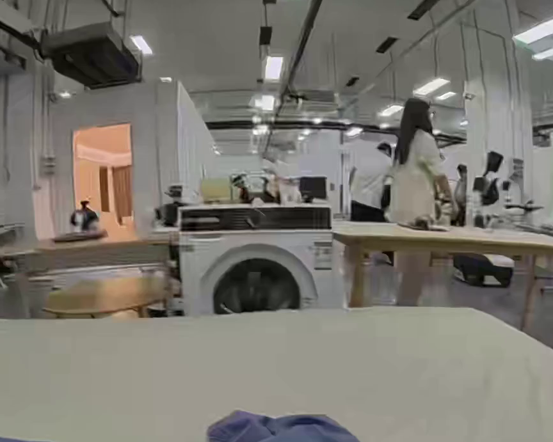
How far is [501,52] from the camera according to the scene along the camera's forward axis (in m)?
5.586

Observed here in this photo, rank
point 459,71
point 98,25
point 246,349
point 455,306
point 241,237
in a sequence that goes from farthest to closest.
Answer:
point 459,71 → point 98,25 → point 455,306 → point 241,237 → point 246,349

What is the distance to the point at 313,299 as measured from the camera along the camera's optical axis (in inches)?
55.22

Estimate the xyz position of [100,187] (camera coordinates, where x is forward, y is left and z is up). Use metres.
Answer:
(6.361, 3.244, 0.764)

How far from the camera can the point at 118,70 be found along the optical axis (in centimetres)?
531.2

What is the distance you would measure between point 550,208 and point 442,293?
2301 mm

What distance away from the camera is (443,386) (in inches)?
20.49

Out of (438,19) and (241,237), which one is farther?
(438,19)

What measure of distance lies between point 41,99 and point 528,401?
7.032 meters

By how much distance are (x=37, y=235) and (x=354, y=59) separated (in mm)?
7973

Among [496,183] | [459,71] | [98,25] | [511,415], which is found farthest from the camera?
[459,71]

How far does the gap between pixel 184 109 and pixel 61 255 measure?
5.654 meters

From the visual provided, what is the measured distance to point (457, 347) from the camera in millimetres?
692

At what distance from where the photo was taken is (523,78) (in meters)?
5.561

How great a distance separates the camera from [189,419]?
427 millimetres

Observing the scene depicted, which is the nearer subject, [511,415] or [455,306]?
[511,415]

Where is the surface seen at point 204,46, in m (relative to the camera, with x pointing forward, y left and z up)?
(8.072, 1.587, 4.217)

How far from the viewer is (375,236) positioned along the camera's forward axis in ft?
4.537

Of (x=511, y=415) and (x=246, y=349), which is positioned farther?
(x=246, y=349)

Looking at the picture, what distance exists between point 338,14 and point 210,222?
25.559ft

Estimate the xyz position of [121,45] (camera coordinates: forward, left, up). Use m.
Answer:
(5.136, 2.321, 2.923)

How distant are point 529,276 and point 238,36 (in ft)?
26.130

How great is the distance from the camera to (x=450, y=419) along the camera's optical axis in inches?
16.51
